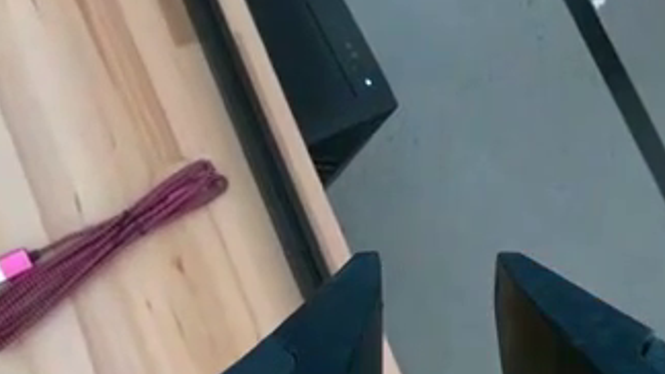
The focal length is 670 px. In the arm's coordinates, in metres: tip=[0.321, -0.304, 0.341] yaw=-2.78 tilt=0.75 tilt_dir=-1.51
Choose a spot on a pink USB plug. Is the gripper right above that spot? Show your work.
Pink USB plug: at (11, 264)
Spot straight below the gripper: (253, 371)
Error right in the image ~ -0.148 m
Error up in the image ~ 0.058 m
Image right, in the arm's axes = (cos(yaw), sin(yaw)) = (cos(-2.78), sin(-2.78)) = (-0.935, -0.354)
Image up, in the arm's axes = (-sin(yaw), cos(yaw)) = (0.354, -0.935)
Move = error right * image right + error up * image up = -0.148 * (-0.935, -0.354) + 0.058 * (0.354, -0.935) = (0.159, -0.002) m
New position = tip + move = (0.321, -0.304) + (0.159, -0.002) = (0.480, -0.306) m
Distance to move = sqrt(0.159**2 + (-0.002)**2) = 0.159 m
Lined up (within 0.02 m)? 0.159 >= 0.02, so no
